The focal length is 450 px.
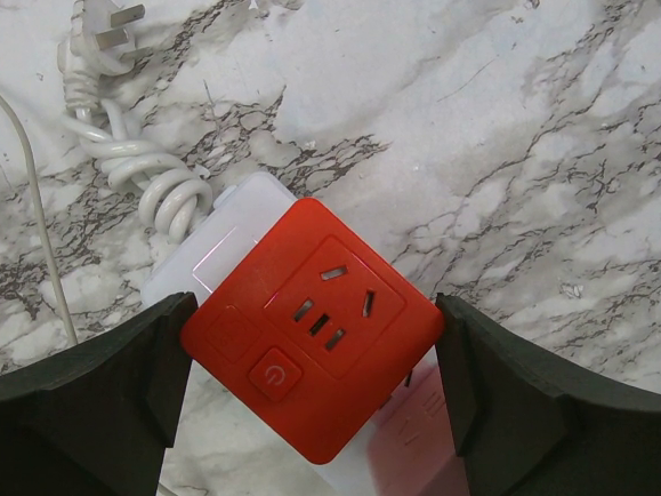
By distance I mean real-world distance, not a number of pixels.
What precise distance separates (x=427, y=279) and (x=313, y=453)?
0.114 meters

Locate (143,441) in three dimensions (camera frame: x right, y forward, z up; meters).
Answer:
(-0.045, 0.108, -0.047)

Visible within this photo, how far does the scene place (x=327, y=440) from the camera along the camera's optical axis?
0.426 ft

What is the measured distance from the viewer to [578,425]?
0.210 feet

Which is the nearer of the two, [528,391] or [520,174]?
[528,391]

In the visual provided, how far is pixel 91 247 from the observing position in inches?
8.76

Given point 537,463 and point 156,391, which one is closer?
point 537,463

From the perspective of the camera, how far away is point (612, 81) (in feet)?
0.719

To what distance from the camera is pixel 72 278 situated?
0.731 ft

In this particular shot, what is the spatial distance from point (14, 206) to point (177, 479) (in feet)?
0.521

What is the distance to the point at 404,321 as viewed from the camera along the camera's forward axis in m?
0.131

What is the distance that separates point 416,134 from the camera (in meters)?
0.220

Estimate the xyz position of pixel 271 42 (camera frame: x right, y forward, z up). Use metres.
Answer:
(-0.029, 0.221, 0.101)

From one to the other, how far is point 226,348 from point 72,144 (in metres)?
0.157

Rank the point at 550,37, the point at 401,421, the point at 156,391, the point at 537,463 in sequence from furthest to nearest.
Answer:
the point at 550,37
the point at 401,421
the point at 156,391
the point at 537,463

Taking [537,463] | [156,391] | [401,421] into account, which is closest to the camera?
[537,463]

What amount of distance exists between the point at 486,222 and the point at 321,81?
10.7cm

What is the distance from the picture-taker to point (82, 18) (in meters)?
0.205

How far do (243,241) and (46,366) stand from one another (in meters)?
0.106

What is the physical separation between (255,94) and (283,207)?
0.070 m

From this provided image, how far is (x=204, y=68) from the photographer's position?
0.222m

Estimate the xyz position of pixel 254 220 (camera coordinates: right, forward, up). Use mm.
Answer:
(-32, 188, 12)

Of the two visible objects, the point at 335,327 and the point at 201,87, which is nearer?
the point at 335,327
